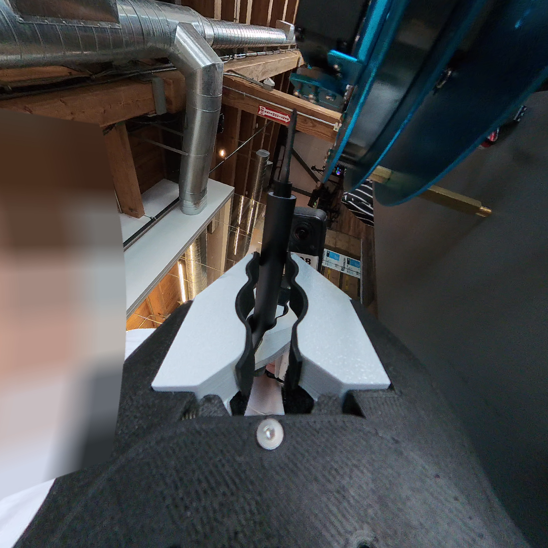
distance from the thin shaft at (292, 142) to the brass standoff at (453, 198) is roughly 7.8 cm
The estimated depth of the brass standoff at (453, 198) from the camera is 10.0 cm.
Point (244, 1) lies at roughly 372.1 cm from the camera.
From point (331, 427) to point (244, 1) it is 578.8 cm.
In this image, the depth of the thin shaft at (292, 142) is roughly 11.4 cm.
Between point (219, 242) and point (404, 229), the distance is 470.2 cm.
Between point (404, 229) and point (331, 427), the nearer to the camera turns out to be point (331, 427).
